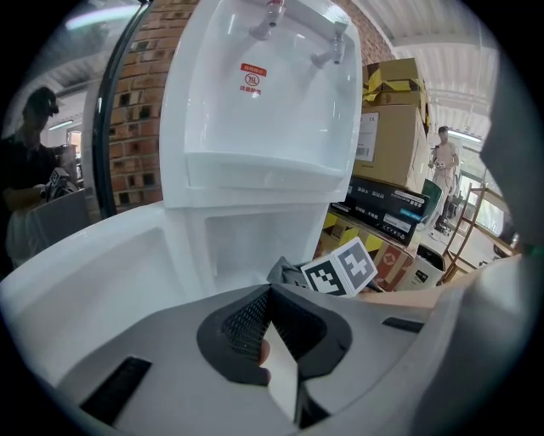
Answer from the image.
Is the camera closer to the surface at (x=359, y=260) than to the surface at (x=206, y=302)? (yes/no)
No

Is the surface at (x=252, y=173) less than 3.6 inches away from where the picture was taken? (yes/no)
No

How far into the scene is the surface at (x=259, y=325), counting from the camera (inches)?
Roughly 3 inches

